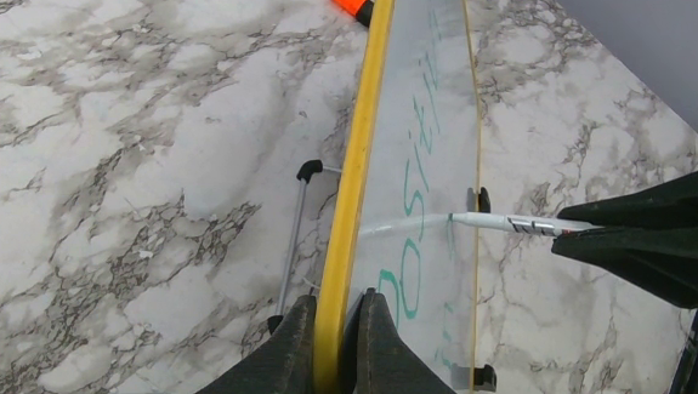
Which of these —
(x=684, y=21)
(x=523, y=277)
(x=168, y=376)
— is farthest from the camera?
(x=684, y=21)

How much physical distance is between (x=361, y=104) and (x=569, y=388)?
0.372m

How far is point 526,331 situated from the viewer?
43.8cm

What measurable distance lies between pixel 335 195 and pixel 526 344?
0.204 m

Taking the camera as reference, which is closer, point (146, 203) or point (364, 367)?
point (364, 367)

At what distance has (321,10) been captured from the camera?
0.545m

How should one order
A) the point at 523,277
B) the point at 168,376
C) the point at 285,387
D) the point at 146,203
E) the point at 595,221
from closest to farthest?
the point at 285,387 < the point at 595,221 < the point at 168,376 < the point at 146,203 < the point at 523,277

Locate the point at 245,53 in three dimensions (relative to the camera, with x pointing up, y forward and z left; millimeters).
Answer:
(126, 480, 91)

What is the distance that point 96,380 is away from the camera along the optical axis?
0.310 metres

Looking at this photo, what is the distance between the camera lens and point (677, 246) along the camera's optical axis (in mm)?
236

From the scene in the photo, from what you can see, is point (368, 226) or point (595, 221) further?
point (595, 221)

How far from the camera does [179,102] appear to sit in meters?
0.429

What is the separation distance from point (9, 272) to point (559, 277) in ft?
1.435

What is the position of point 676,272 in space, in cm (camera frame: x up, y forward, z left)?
(-3.8, 25.5, -16.5)

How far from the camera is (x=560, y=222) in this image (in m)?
0.284

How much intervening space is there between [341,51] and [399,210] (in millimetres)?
369

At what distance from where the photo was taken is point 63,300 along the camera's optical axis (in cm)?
32.6

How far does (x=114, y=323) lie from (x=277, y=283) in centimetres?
11.0

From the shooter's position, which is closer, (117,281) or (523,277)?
(117,281)

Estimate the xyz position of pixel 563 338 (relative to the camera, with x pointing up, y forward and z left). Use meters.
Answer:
(-0.125, 0.448, -0.190)

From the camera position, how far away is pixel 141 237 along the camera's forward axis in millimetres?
363

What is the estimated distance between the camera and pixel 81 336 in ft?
1.048

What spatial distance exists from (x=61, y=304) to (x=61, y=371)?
4.2 centimetres
